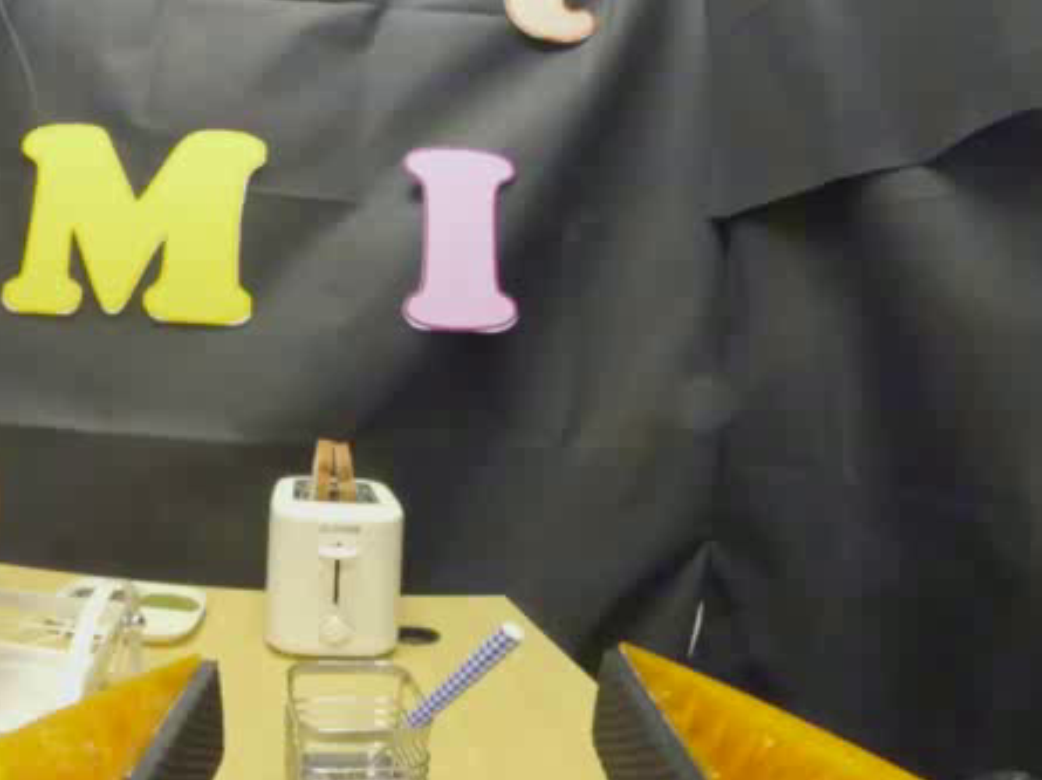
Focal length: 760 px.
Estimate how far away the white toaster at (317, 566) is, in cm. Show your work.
True size: about 11.8 cm
Edges: (267, 565), (398, 569)
Size in the image = sqrt((398 - 267)^2 + (569 - 565)^2) = 131 px
Distance from the camera = focal length * true size / size in the image = 760 * 11.8 / 131 = 68.5 cm
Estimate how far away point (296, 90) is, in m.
1.059
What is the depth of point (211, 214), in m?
1.017
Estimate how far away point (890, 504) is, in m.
0.738
